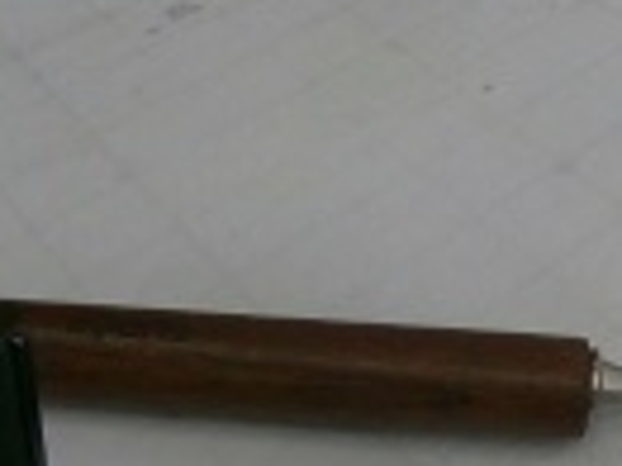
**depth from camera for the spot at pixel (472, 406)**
About 164 mm

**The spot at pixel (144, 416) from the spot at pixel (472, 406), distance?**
About 59 mm

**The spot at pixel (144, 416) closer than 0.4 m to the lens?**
Yes

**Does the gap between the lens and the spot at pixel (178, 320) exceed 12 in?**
No

